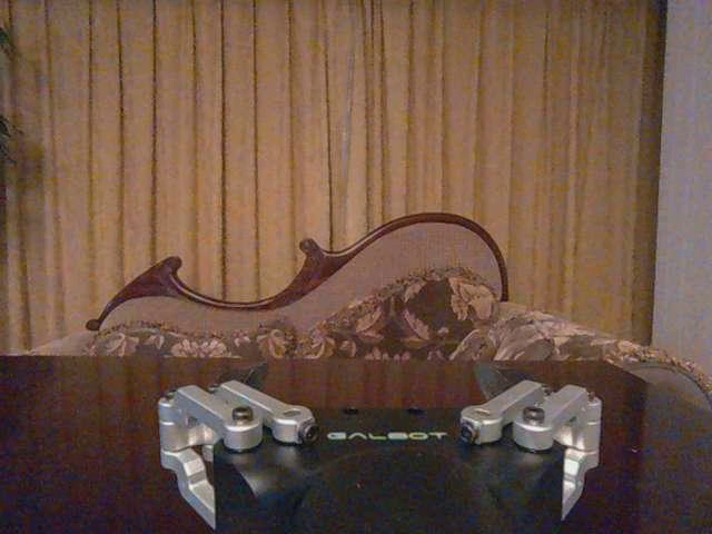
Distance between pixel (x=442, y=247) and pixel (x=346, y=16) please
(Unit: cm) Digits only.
136.1
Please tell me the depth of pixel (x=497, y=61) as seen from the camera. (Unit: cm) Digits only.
224.5
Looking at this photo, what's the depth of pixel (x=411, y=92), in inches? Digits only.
88.5
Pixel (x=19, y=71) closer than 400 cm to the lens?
yes
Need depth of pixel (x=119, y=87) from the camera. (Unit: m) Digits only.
2.210
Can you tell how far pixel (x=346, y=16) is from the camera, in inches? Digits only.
87.0
